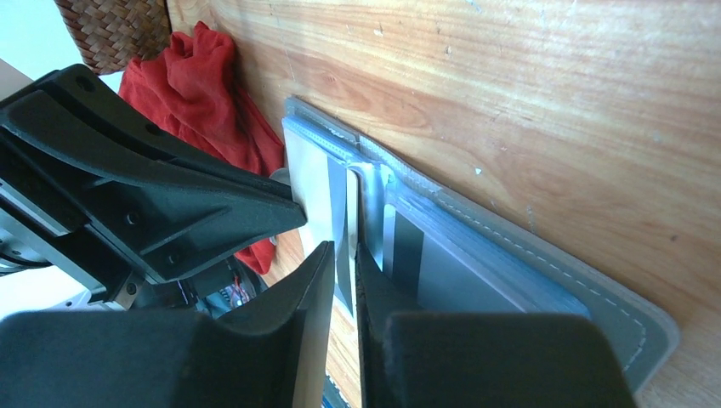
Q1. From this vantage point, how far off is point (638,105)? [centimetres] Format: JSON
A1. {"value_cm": 6.0}

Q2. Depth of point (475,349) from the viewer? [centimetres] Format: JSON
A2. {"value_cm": 3.1}

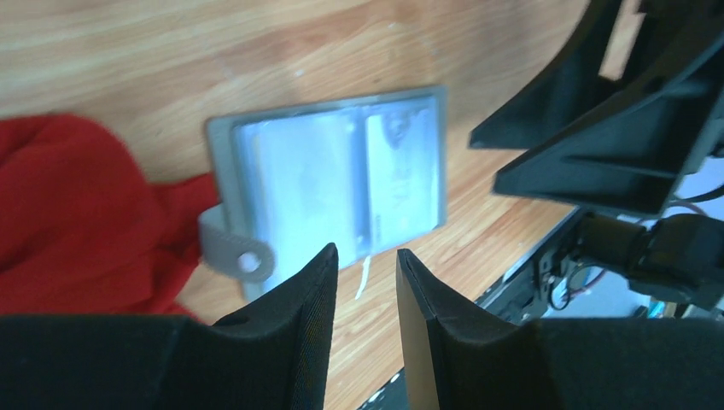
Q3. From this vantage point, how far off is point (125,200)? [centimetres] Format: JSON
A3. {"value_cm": 14.3}

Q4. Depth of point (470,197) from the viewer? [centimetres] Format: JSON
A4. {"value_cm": 31.1}

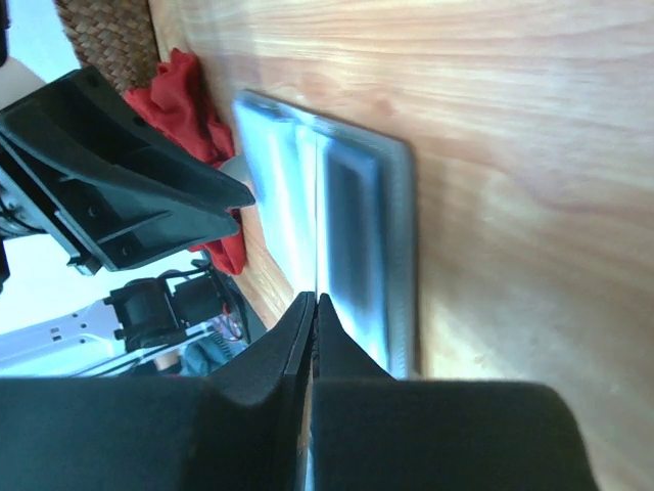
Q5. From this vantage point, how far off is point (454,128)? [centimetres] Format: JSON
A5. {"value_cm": 11.1}

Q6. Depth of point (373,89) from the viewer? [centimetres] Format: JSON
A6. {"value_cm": 13.6}

